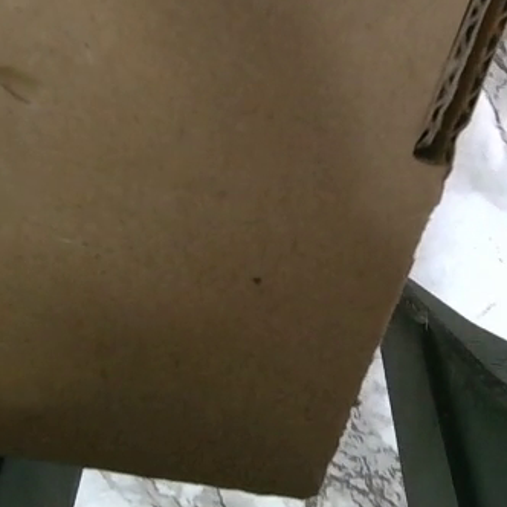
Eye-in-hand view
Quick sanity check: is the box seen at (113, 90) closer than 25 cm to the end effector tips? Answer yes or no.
Yes
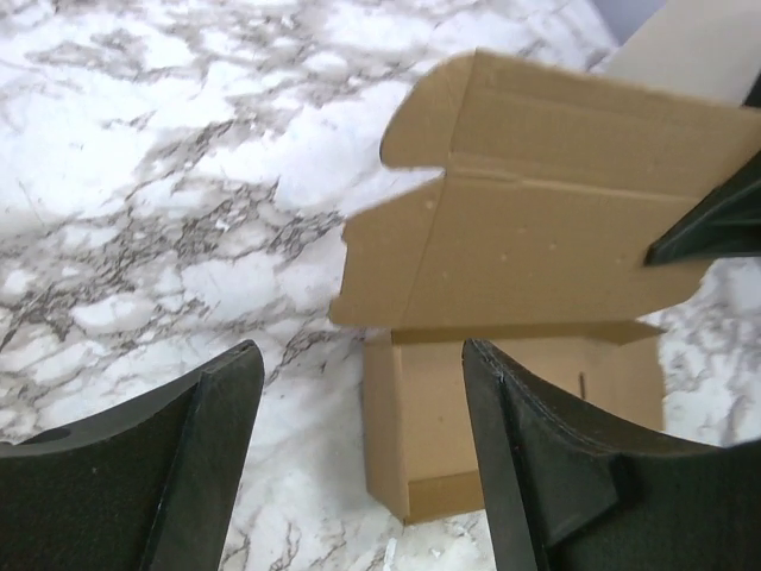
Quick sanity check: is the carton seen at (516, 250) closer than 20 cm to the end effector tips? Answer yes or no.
Yes
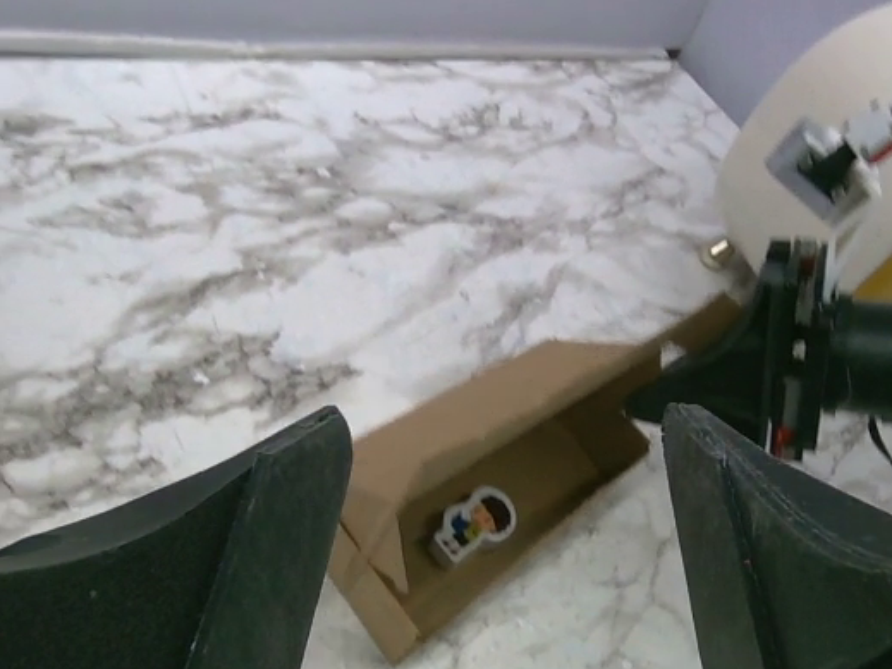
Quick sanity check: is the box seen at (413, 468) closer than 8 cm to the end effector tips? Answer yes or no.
No
